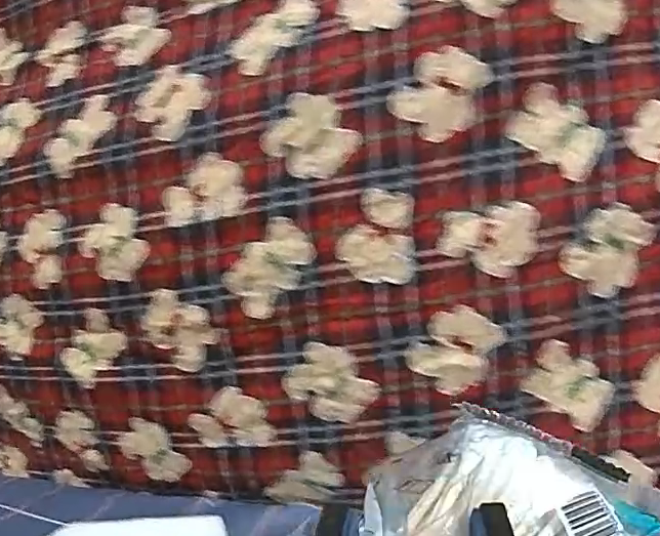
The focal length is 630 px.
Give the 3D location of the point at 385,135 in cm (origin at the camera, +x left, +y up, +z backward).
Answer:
(-4.3, 10.6, -49.5)

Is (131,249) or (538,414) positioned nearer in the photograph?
(538,414)

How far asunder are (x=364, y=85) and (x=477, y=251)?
0.532 feet

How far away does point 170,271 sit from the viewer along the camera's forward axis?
1.808ft

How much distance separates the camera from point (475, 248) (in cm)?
49.0

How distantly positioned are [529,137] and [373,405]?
0.256 m

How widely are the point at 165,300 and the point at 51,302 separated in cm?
13.9

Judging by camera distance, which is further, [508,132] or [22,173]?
[22,173]

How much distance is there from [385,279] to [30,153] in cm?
38.9

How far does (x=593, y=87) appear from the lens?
463 millimetres

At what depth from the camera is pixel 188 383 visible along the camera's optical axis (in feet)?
1.843

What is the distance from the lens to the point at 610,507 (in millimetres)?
127

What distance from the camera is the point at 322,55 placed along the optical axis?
1.669ft

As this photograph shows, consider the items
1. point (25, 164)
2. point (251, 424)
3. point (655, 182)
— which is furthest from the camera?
point (25, 164)

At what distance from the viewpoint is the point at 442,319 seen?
1.643 ft

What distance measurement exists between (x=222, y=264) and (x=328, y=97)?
16.6cm

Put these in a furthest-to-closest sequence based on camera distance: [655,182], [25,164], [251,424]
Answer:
[25,164] → [251,424] → [655,182]

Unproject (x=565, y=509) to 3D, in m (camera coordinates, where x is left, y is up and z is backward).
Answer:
(-0.051, -0.052, -0.123)

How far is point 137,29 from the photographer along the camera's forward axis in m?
0.581

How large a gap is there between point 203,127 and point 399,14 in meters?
0.191

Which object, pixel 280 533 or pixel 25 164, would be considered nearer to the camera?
pixel 280 533

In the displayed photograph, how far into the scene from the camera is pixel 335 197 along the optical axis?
1.671ft

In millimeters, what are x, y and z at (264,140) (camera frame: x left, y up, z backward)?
(56, 107, -522)
